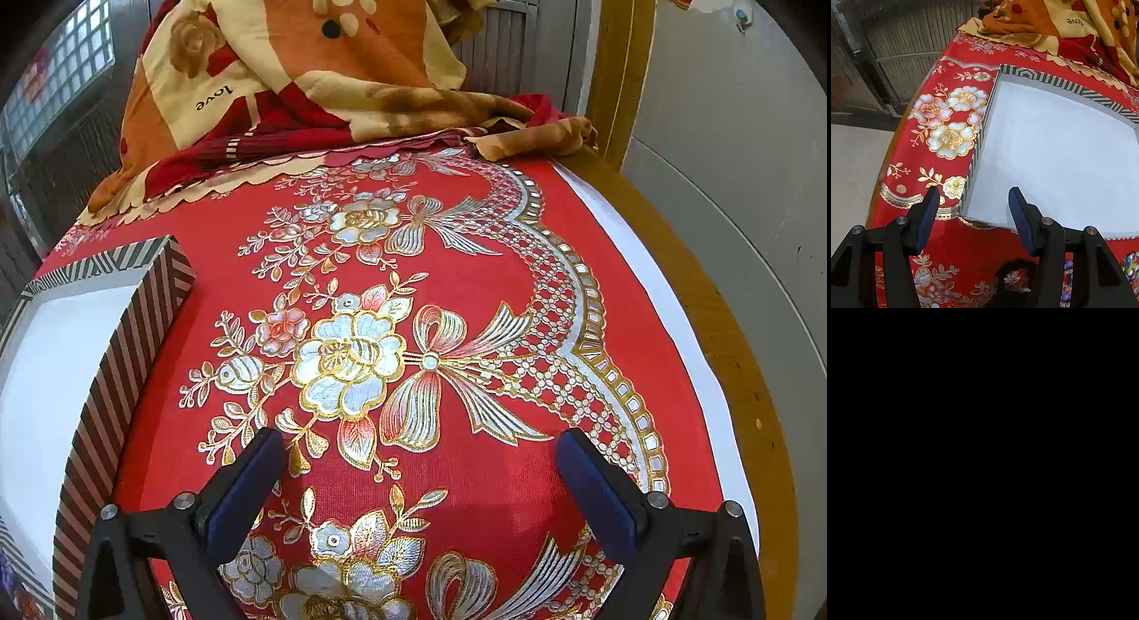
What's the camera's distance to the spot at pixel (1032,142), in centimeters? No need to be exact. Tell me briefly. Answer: The spot at pixel (1032,142) sits 21 centimetres from the camera.
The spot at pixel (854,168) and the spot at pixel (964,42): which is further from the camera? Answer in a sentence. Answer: Of the two, the spot at pixel (854,168) and the spot at pixel (964,42), the farther is the spot at pixel (854,168).
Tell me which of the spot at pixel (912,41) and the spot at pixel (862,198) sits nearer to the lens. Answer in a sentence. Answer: Looking at the spot at pixel (912,41) and the spot at pixel (862,198), what sits nearer the lens is the spot at pixel (912,41).
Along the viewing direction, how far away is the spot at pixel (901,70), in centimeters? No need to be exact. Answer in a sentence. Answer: The distance between the lens and the spot at pixel (901,70) is 78 centimetres.
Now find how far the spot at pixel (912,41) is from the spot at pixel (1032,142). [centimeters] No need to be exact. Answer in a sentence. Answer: The distance from the spot at pixel (1032,142) to the spot at pixel (912,41) is 79 centimetres.
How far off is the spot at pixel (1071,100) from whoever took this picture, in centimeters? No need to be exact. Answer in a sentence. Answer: The spot at pixel (1071,100) has a depth from the camera of 24 centimetres.
